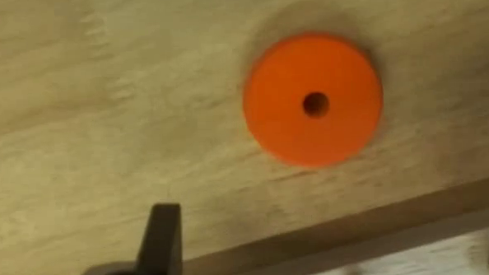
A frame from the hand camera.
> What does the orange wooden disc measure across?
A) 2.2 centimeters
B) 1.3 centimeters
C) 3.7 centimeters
C
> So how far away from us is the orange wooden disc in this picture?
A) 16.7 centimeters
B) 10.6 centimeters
A
